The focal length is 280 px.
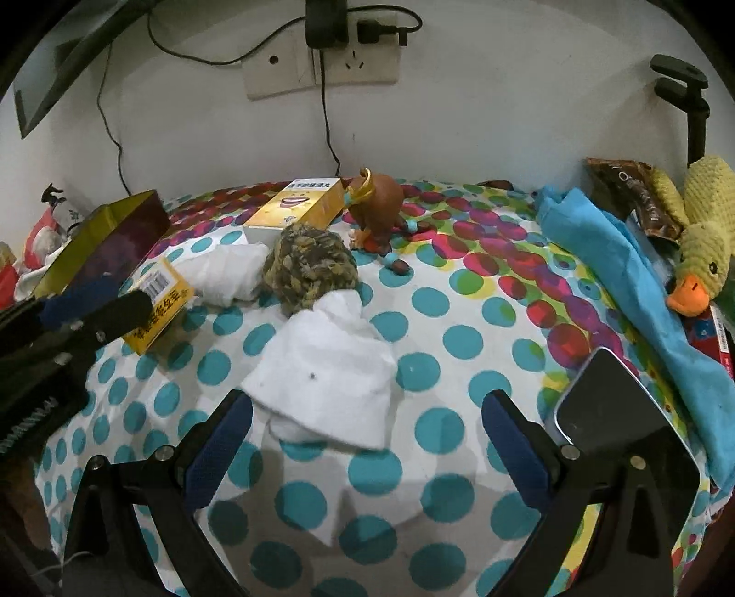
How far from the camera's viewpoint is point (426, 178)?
299mm

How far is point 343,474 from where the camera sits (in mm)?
115

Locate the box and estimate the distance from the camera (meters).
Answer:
(161, 303), 0.135 meters

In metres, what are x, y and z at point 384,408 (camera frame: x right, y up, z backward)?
(0.008, -0.041, -0.114)

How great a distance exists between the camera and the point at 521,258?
0.200 meters

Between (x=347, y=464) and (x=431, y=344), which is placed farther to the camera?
(x=431, y=344)

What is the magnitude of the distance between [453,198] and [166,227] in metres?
0.337

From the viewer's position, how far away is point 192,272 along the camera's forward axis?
0.517ft

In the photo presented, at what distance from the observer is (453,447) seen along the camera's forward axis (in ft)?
0.390

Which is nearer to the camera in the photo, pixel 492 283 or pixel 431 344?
pixel 431 344

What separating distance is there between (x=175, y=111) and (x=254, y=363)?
0.366 metres

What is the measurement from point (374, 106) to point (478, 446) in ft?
1.018

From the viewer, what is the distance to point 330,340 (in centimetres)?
10.9

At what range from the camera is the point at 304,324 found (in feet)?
0.375

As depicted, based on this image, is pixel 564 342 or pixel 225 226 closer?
pixel 564 342

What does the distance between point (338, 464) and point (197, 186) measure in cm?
41.5

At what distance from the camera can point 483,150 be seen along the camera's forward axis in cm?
25.9

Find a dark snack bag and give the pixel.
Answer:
[630,188]

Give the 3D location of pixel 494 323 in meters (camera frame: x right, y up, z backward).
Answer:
(0.079, -0.007, -0.163)

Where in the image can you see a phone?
[616, 413]

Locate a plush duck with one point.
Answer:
(703, 239)
